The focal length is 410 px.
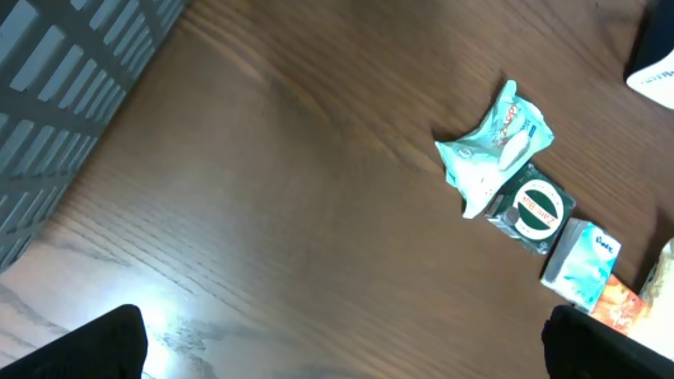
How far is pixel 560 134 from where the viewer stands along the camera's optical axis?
0.417 m

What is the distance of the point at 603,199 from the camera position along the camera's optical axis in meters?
0.429

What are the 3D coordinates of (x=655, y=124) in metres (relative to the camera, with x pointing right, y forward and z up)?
(0.350, 0.444, 0.072)

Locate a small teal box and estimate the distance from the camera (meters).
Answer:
(583, 263), 0.386 meters

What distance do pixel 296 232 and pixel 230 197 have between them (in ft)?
0.206

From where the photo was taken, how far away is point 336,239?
0.365 meters

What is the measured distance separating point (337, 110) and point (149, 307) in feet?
0.738

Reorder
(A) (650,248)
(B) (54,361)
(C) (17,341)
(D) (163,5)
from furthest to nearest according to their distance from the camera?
1. (A) (650,248)
2. (C) (17,341)
3. (D) (163,5)
4. (B) (54,361)

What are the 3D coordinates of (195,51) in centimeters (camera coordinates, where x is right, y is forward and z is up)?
(-11.6, 33.6, 11.3)

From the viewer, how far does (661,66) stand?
1.291ft

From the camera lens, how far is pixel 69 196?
1.038ft

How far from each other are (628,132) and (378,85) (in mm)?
286

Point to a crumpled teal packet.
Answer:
[494,149]

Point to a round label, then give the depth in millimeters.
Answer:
(536, 210), 382 millimeters

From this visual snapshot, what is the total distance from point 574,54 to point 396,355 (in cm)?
35.2

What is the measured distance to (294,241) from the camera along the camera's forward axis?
0.357 m

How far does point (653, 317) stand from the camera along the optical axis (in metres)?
0.399

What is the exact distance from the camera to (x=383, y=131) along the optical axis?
0.374 m

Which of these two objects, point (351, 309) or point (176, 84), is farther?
point (351, 309)

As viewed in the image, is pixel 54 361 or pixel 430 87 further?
pixel 430 87

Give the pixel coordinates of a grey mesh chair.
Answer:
[20, 107]
